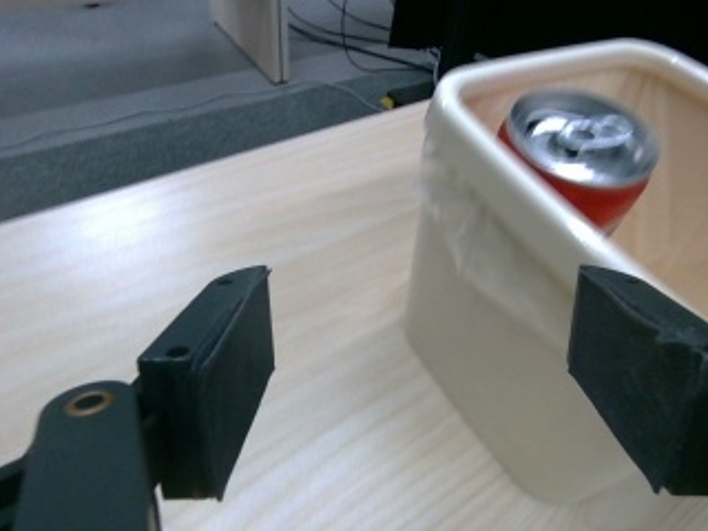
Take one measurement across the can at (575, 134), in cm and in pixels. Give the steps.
Actual size: about 5.5 cm
Opposite edges: (530, 94), (640, 193)
Size in pixels = sqrt((640 - 530)^2 + (193 - 94)^2) = 148 px
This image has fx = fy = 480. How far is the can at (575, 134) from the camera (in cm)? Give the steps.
Distance from the camera = focal length * actual size / size in pixels = 480 * 5.5 / 148 = 17.8 cm
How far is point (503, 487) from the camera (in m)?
0.239
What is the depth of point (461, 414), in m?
0.262
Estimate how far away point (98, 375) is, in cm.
25.1
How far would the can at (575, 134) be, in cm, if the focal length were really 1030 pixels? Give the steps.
Distance from the camera = focal length * actual size / size in pixels = 1030 * 5.5 / 148 = 38.3 cm
